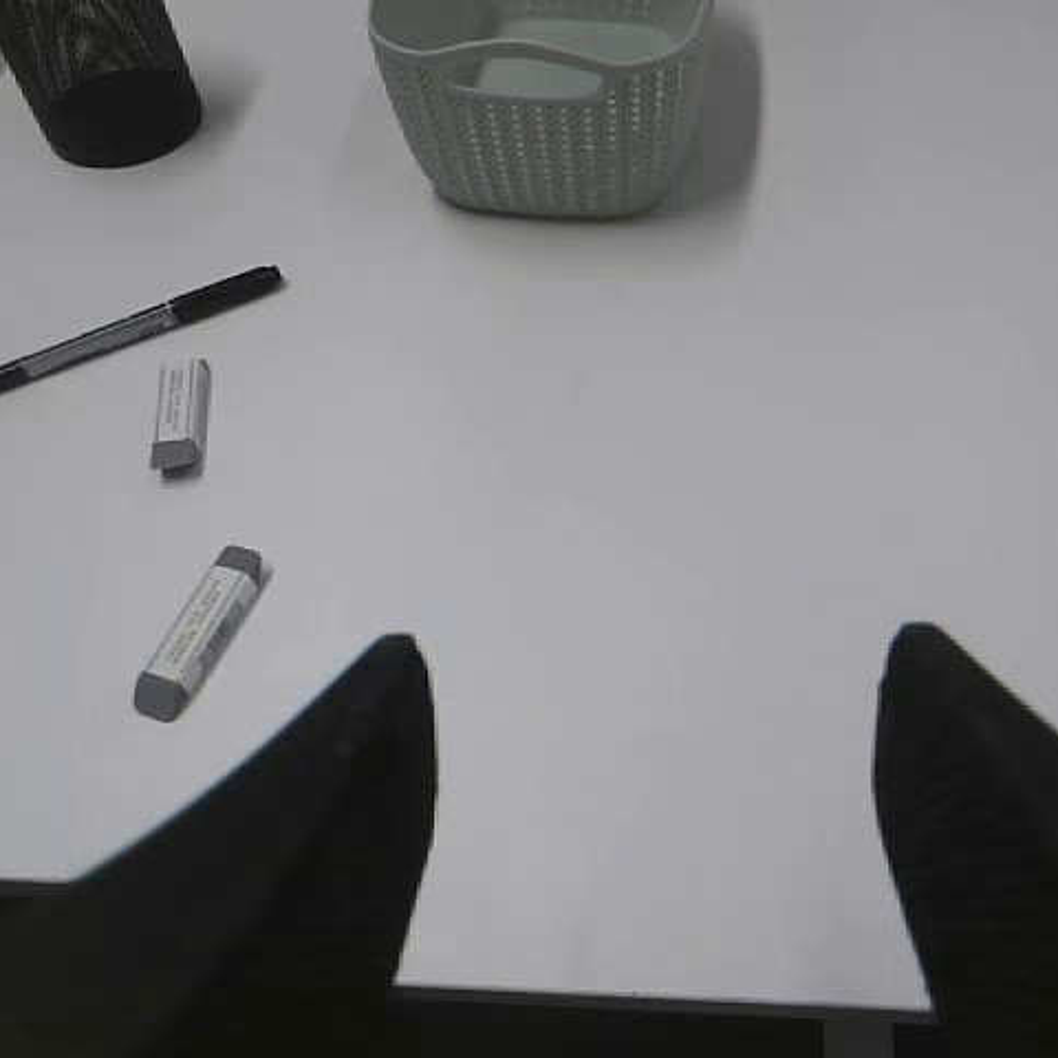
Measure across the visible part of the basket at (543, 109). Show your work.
Physical span ≈ 13.7 cm
Edges: (393, 108), (697, 108)
Span in the image = 697 − 393 = 304 px
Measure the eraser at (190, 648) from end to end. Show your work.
Physical span ≈ 6.5 cm
Edges: (148, 715), (253, 552)
Span in the image = √((253 − 148)² + (715 − 552)²) = 194 px
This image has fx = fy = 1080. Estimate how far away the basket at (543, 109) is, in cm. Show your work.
Depth = focal length × physical span / span in the image = 1080 × 13.7 / 304 = 48.7 cm
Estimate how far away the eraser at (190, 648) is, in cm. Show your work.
Depth = focal length × physical span / span in the image = 1080 × 6.5 / 194 = 36.2 cm
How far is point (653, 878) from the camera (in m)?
0.339
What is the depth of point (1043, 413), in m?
0.457
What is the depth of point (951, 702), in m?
0.099
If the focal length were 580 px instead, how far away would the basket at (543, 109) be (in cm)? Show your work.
Depth = focal length × physical span / span in the image = 580 × 13.7 / 304 = 26.1 cm
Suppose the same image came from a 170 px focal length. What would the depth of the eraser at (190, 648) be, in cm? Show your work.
Depth = focal length × physical span / span in the image = 170 × 6.5 / 194 = 5.7 cm
